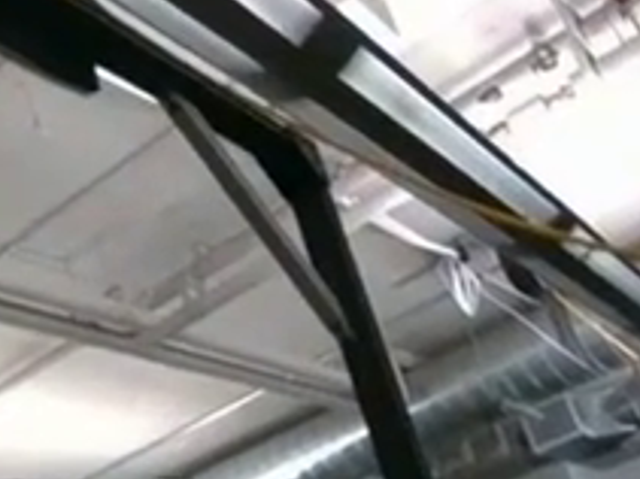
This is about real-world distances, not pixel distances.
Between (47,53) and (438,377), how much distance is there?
4418 mm

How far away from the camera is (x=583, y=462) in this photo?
214.18 inches

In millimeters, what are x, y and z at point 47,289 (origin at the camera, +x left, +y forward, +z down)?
(912, 3192, 166)

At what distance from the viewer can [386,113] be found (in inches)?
69.27

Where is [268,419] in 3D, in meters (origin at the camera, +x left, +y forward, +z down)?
(0.259, 4.749, 0.883)

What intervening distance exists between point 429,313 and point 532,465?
3.945 ft

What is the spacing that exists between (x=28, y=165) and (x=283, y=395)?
6.938ft

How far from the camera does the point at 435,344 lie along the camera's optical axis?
16.528 ft

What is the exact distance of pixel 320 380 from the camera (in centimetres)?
452.2

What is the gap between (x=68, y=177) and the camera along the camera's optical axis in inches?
108.48

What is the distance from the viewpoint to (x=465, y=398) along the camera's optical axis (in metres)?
5.01

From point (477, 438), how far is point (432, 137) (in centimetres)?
357.0

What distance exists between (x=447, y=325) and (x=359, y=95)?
332.3 centimetres

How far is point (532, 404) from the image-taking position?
507.0 centimetres

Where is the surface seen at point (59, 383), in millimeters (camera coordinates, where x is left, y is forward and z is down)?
(1068, 3888, 588)

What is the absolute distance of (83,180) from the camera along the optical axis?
2.79 meters

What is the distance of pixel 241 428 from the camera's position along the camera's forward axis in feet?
15.61
